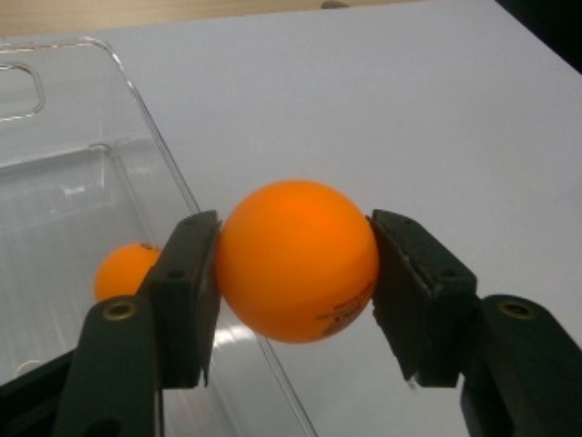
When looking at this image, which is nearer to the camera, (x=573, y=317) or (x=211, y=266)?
(x=211, y=266)

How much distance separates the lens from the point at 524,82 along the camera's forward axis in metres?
0.47

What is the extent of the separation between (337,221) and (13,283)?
189 mm

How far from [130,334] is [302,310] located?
0.03 metres

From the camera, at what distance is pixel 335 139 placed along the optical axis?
0.32m

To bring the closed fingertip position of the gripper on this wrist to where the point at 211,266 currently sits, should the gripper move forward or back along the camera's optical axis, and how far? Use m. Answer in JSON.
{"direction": "back", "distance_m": 0.027}

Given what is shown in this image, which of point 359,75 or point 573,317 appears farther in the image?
point 359,75

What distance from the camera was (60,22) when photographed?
0.32 meters

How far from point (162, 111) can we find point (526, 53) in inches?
18.16

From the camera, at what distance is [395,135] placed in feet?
1.13

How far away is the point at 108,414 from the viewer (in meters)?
0.05

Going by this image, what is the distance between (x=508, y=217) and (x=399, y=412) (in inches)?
7.66

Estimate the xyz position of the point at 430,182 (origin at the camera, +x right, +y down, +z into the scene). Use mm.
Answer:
(110, -28, 327)

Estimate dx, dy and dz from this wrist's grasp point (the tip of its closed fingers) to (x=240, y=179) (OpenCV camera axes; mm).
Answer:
(-34, -34, 154)

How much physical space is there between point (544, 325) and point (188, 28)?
0.35 meters

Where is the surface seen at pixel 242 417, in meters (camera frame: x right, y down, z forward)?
(-0.024, 0.098, 0.191)

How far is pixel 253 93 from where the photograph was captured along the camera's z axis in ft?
1.04

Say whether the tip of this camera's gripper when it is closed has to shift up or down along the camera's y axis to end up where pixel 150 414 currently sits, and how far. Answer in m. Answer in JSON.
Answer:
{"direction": "down", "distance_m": 0.018}

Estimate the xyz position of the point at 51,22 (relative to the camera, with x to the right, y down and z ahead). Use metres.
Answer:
(-0.205, -0.167, 0.318)

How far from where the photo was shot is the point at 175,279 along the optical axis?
7.3cm

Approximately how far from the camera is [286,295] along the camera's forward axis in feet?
0.26

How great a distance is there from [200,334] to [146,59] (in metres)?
0.28

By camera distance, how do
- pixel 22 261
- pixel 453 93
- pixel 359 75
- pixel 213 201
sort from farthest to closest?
pixel 453 93
pixel 359 75
pixel 213 201
pixel 22 261

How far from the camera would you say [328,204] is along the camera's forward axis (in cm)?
7.9

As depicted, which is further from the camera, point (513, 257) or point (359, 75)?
point (359, 75)

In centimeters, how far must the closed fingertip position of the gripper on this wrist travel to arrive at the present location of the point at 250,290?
3.4

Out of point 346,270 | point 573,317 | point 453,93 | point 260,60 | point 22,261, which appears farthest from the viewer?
point 453,93
